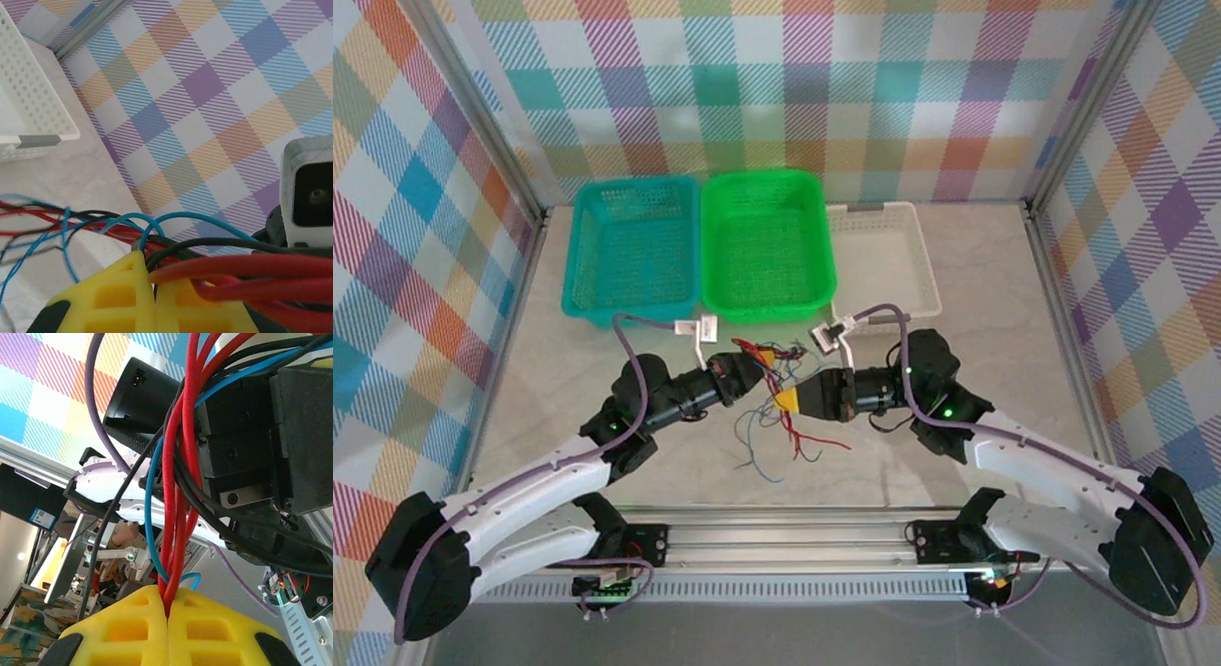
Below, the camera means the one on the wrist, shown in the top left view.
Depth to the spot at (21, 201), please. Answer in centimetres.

37.5 cm.

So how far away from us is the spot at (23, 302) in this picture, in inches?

11.8 in.

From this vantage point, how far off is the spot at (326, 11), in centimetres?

63.9 cm.

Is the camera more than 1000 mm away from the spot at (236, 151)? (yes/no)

No.

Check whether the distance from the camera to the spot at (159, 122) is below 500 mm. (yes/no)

No.

